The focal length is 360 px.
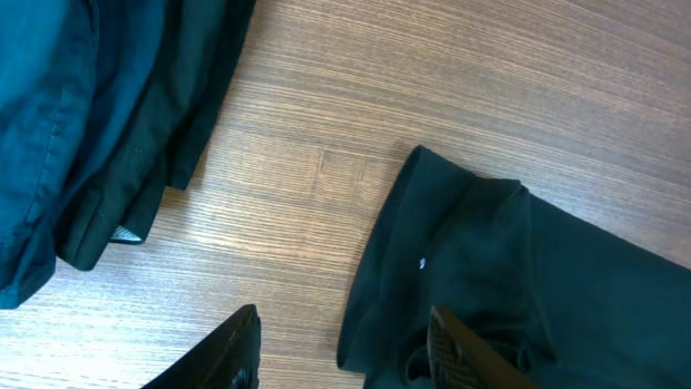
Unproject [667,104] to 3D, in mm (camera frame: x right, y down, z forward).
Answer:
(327, -92, 362)

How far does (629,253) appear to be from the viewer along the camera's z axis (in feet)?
1.180

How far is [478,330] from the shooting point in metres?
0.327

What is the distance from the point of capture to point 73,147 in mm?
198

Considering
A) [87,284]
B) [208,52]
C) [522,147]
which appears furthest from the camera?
[522,147]

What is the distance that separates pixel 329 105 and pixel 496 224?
6.90 inches

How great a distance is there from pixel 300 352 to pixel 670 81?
1.473ft

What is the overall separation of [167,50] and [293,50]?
10.2 cm

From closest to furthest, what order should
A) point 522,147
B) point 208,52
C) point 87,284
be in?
point 208,52 → point 87,284 → point 522,147

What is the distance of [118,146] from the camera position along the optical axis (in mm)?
224

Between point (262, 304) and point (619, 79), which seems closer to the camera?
point (262, 304)

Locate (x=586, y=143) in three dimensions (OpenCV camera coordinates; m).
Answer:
(0.236, -0.050, 0.350)

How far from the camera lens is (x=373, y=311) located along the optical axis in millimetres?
316

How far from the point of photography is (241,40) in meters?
0.287

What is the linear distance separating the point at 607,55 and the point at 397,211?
260 mm

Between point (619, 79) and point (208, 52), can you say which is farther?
point (619, 79)

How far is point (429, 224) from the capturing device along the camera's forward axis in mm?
316

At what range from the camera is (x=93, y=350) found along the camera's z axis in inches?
11.41

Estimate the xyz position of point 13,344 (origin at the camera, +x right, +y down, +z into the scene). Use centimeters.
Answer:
(-25.8, 11.7, 28.0)

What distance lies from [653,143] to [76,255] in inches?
20.09

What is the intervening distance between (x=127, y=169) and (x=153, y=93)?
5.1 centimetres

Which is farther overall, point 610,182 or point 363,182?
point 610,182

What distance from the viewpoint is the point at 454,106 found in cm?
32.5
